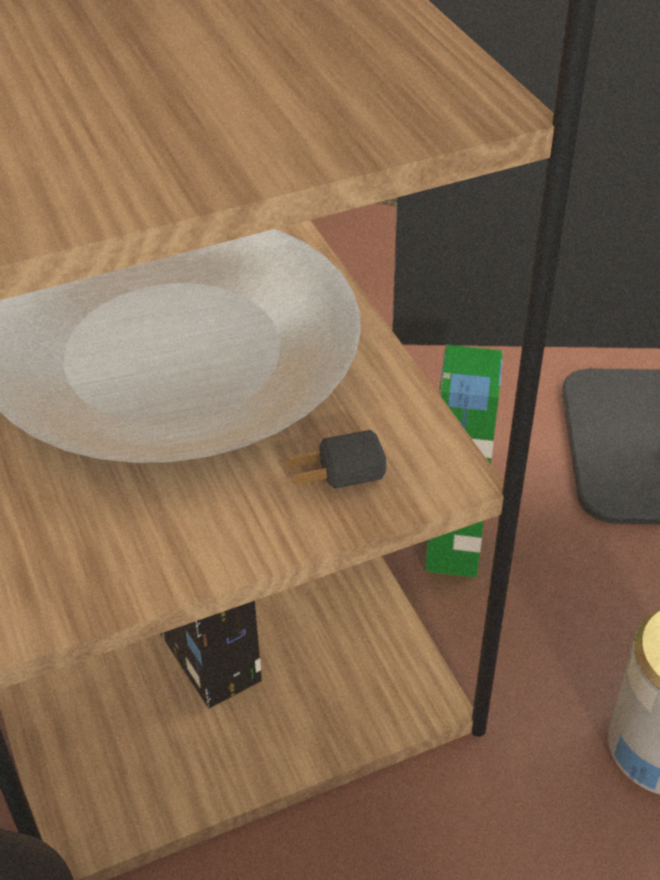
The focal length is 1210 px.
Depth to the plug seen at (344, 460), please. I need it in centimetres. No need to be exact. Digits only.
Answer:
62
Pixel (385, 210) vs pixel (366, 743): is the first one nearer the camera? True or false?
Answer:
False
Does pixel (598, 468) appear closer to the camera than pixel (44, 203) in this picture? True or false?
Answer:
False
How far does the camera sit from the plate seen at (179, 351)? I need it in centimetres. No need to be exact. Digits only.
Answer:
71
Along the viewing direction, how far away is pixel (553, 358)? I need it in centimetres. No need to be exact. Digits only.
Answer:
105
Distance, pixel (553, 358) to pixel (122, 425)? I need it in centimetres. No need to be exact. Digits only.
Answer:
50
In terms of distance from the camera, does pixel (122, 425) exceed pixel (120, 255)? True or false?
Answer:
True
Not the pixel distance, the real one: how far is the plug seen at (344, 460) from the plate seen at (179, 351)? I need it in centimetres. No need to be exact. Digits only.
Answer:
14
